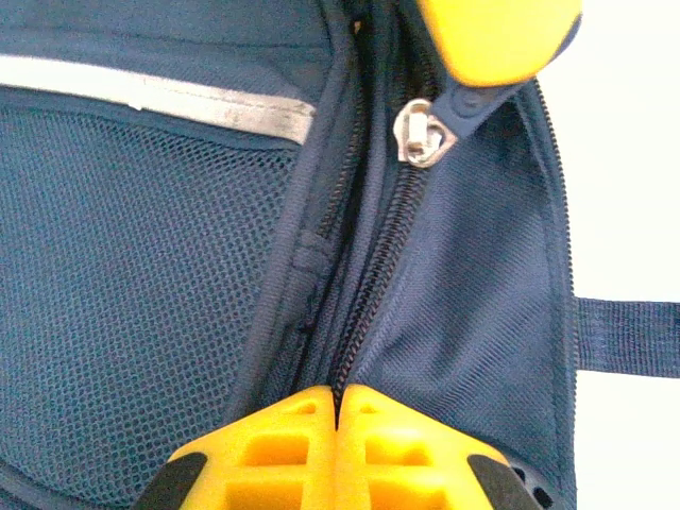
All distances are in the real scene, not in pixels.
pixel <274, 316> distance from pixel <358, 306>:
2 cm.
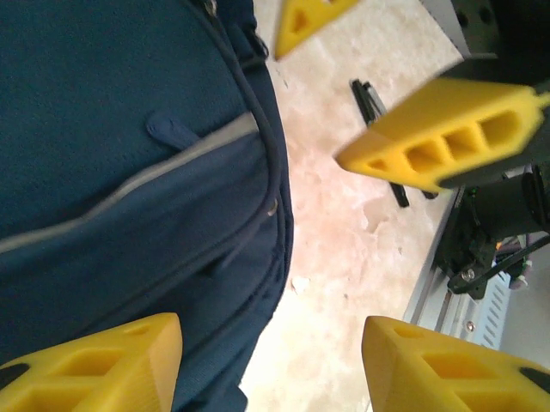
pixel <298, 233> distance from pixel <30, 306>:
19 cm.
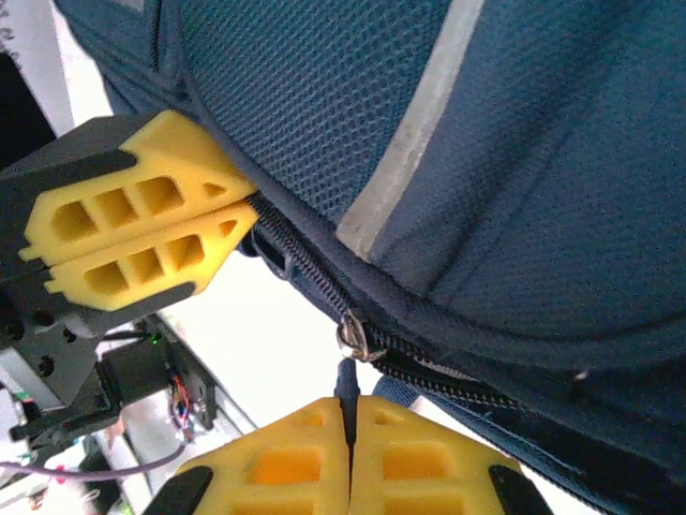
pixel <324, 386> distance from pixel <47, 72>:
58 cm.
